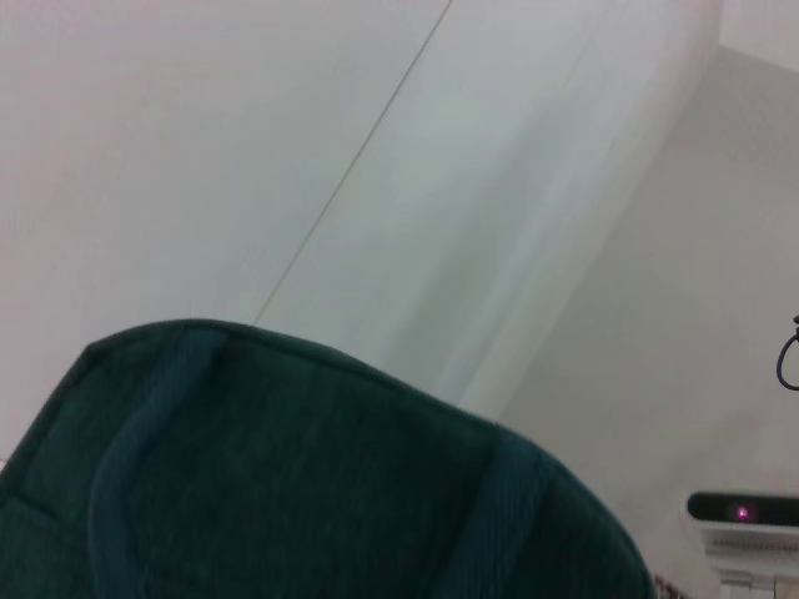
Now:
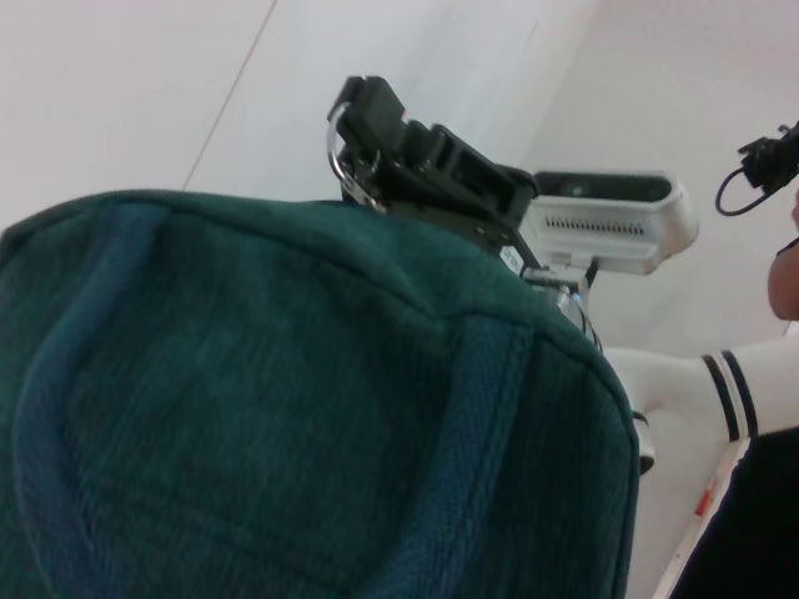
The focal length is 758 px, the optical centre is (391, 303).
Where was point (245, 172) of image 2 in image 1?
[331, 280]
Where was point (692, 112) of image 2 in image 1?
[770, 236]
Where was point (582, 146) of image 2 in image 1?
[655, 260]
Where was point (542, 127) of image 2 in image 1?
[614, 239]
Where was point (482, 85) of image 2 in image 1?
[562, 199]
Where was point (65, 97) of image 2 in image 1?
[178, 211]
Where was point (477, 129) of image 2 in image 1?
[553, 240]
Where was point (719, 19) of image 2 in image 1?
out of view
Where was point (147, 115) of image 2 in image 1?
[250, 227]
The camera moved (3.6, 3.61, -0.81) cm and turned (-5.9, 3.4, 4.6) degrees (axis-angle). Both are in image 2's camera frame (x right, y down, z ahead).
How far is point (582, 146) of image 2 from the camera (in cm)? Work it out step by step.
Same point in image 1: (655, 260)
Lens distortion: small
With the camera's turn undone = (655, 260) rotated by (5.9, -3.4, -4.6) degrees = (601, 163)
Parallax in x = 601 - 582 = 19 px
Pixels from centre = 601 - 391 = 210 px
Depth = (focal length * move right - pixels from centre * move ahead) / parallax = (758 * 3.6 - 210 * (-0.81)) / 19 = (2728.8 - (-170.1)) / 19 = 2898.9 / 19 = 152.6 cm
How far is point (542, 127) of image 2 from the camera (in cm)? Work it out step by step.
Same point in image 1: (614, 239)
Lens distortion: small
With the camera's turn undone = (614, 239) rotated by (5.9, -3.4, -4.6) degrees = (560, 145)
Parallax in x = 560 - 542 = 18 px
Pixels from centre = 560 - 391 = 169 px
Depth = (focal length * move right - pixels from centre * move ahead) / parallax = (758 * 3.6 - 169 * (-0.81)) / 18 = (2728.8 - (-136.89)) / 18 = 2865.69 / 18 = 159.2 cm
